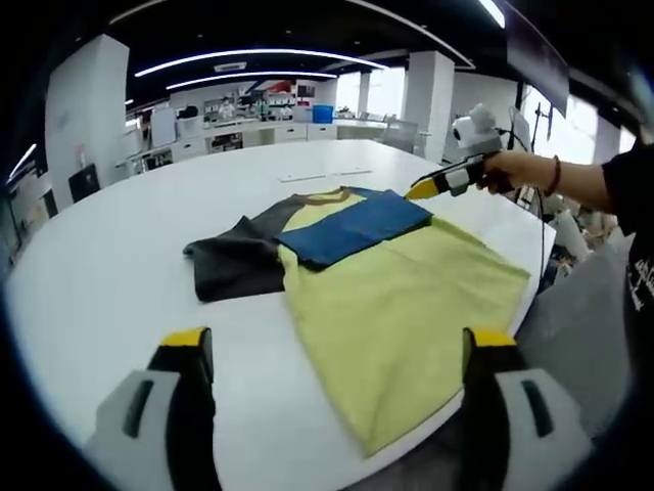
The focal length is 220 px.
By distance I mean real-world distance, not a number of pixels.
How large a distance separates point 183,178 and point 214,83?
6.188 m

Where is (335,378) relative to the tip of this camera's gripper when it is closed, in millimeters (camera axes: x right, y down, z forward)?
(3, 70, 38)

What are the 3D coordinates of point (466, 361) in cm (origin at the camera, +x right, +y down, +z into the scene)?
(6.3, 5.7, 7.7)

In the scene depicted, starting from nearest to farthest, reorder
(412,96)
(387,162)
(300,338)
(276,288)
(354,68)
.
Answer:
(300,338) → (276,288) → (387,162) → (412,96) → (354,68)

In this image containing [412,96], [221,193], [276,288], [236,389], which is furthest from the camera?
[412,96]

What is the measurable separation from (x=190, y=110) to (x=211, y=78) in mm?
1048

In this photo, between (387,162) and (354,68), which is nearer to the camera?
(387,162)

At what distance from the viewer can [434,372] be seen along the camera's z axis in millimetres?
163

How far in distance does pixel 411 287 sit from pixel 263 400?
0.214 meters

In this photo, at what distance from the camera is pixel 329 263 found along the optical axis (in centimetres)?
28.9

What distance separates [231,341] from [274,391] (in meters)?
0.070

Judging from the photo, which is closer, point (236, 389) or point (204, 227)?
point (236, 389)

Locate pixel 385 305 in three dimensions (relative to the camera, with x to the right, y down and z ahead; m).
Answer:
(0.058, 0.073, 0.237)

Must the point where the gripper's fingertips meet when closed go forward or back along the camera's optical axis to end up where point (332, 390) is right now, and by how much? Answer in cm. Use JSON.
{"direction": "forward", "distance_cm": 2.8}

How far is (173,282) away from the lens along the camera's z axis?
0.237m

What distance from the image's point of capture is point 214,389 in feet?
0.448

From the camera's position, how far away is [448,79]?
2959mm

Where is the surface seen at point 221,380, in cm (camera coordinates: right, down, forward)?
(-10.4, 12.6, 14.6)

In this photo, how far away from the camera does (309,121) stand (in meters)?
2.516

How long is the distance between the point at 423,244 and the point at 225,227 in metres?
0.353

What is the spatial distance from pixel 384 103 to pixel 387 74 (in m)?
0.890

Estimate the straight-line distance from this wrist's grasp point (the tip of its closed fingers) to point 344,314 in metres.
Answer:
0.104

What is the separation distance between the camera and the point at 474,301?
0.779 feet

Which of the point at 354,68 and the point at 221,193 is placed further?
the point at 354,68

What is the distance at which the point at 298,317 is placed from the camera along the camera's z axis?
21.7 centimetres

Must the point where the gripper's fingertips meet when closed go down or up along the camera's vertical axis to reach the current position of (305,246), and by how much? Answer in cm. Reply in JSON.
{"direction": "up", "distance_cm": 4.4}

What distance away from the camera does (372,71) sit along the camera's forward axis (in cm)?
454.2
